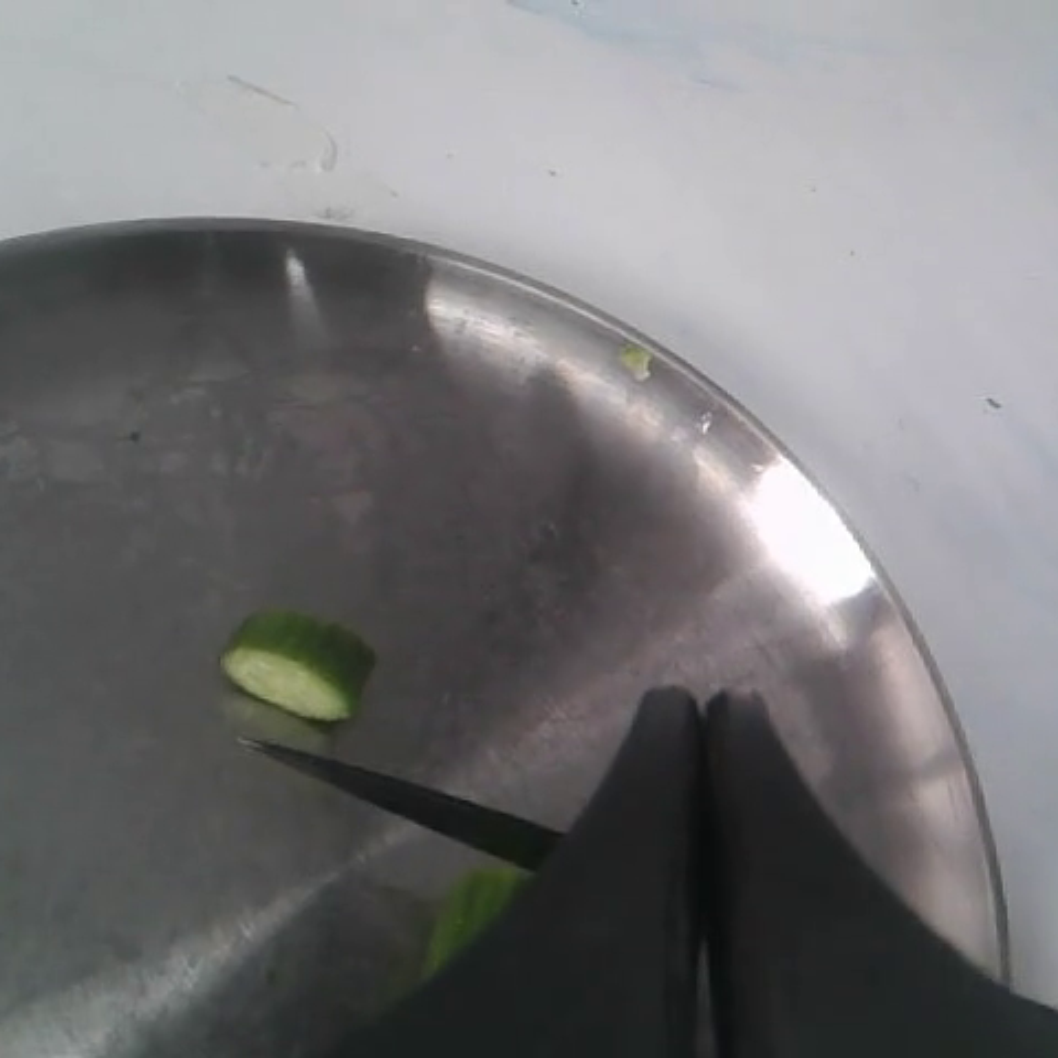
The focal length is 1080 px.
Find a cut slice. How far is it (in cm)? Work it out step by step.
Location: (298, 668)
Edge pixels: (235, 634), (362, 691)
Span in the image = √((362 − 235)² + (691 − 634)²) = 139 px
Physical span ≈ 2.4 cm
Distance = focal length × physical span / span in the image = 1080 × 2.4 / 139 = 18.6 cm
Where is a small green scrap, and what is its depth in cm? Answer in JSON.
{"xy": [638, 360], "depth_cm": 26.9}
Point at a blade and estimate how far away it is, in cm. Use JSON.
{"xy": [408, 801], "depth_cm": 21.0}
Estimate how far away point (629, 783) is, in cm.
9.3
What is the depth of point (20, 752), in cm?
19.0
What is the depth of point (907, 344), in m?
0.33
